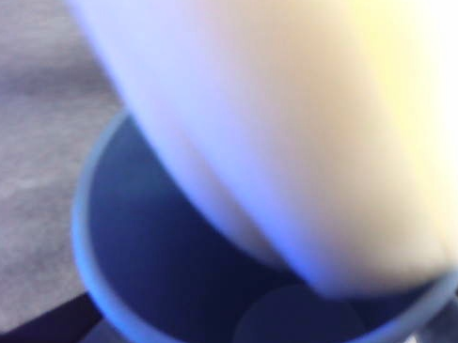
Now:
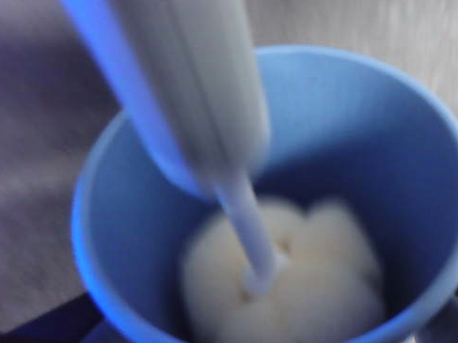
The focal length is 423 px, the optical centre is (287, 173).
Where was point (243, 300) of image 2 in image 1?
moved
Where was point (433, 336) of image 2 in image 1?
on the gripper
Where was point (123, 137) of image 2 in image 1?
moved
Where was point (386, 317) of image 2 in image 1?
on the gripper
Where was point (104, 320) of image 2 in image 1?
on the gripper
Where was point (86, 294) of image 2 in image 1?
on the gripper
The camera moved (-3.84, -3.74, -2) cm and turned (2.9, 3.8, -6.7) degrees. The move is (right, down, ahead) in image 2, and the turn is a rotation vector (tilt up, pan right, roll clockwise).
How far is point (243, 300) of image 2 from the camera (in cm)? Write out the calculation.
Match in image 1: it moved, so can't triangulate
Depth by eye ≈ 9.6 cm
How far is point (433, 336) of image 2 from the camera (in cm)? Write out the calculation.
Match in image 1: it moves with the camera, so can't triangulate
Depth by eye ≈ 8.6 cm
